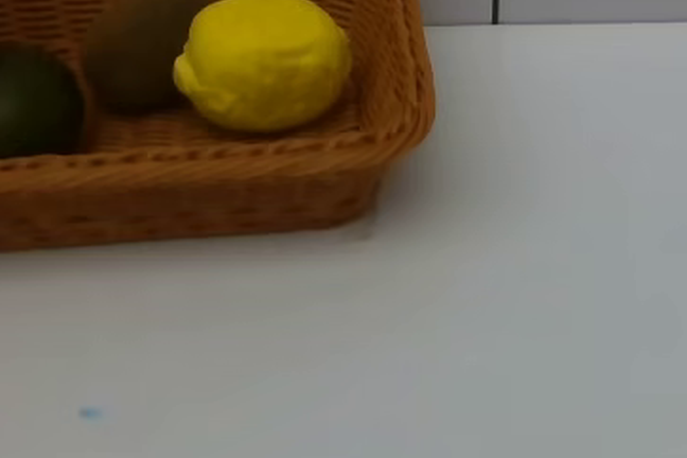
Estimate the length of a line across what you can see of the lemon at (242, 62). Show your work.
Real size: about 8.4 cm
Endpoints: (176, 62), (351, 62)
Size in the image = 351 - 176 = 175 px
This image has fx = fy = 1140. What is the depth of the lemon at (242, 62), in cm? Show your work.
Depth = focal length * real size / size in the image = 1140 * 8.4 / 175 = 54.7 cm
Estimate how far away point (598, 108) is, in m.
0.62
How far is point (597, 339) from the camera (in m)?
0.51
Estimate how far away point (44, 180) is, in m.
0.47
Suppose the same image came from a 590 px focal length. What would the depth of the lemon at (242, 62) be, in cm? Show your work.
Depth = focal length * real size / size in the image = 590 * 8.4 / 175 = 28.3 cm
